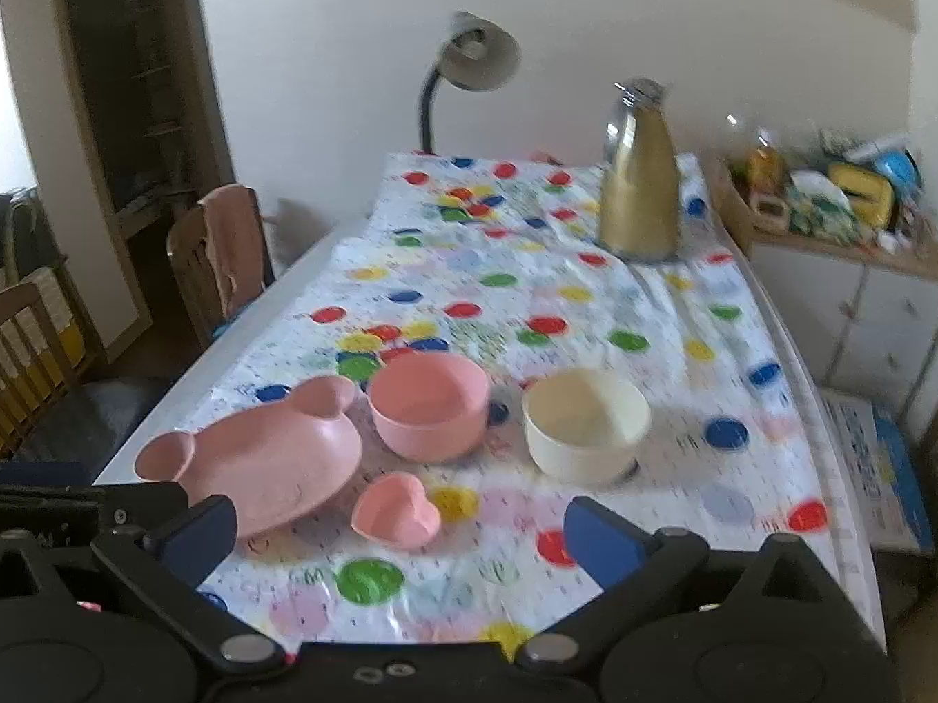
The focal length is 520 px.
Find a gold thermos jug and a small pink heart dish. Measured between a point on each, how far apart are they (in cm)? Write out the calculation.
Gold thermos jug: at (640, 189), depth ≈ 68.9 cm
Small pink heart dish: at (395, 513), depth ≈ 43.3 cm
Difference in the image plane ≈ 55.0 cm
Depth difference = 68.9 − 43.3 = 25.6 cm
Straight-line distance = √(difference in the image plane² + depth difference²) = √(55.0² + 25.6²) = 60.7 cm
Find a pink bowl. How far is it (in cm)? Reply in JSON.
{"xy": [430, 401], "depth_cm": 53.2}
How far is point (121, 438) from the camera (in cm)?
103.5
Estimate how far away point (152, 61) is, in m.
2.485
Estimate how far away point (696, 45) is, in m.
0.834
